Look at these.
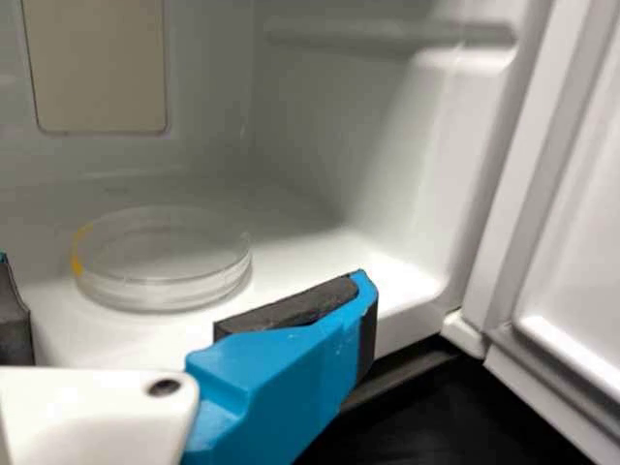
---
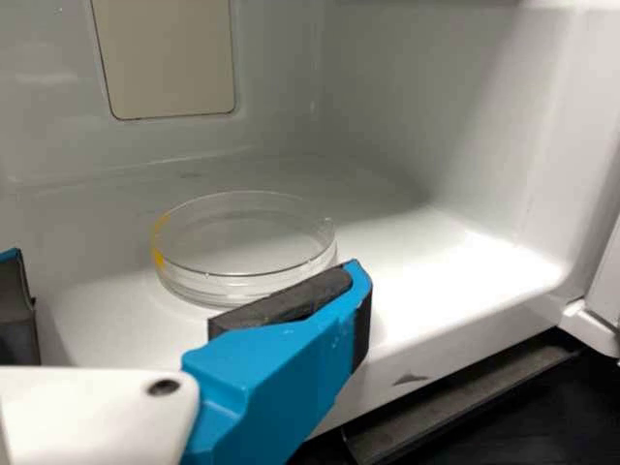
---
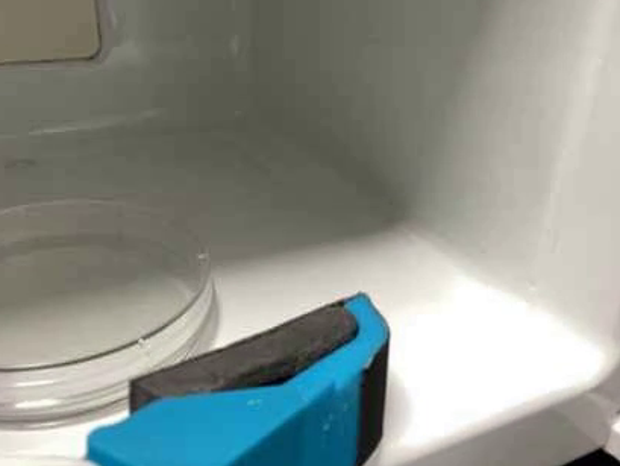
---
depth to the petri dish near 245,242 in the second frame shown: 25.9 cm.
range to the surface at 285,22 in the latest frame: 36.3 cm.
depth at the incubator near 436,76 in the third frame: 26.3 cm.
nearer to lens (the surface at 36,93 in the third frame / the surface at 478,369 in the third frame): The surface at 478,369 in the third frame.
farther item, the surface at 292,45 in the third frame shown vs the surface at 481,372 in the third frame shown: The surface at 292,45 in the third frame shown.
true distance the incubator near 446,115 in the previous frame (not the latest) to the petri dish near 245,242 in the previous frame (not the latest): 15.6 cm.
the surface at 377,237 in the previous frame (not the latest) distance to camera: 27.8 cm.
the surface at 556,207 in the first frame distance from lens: 21.2 cm.
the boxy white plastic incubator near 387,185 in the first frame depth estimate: 30.5 cm.
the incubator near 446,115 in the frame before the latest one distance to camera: 29.0 cm.
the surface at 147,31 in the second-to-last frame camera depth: 33.6 cm.
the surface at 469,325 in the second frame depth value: 20.9 cm.
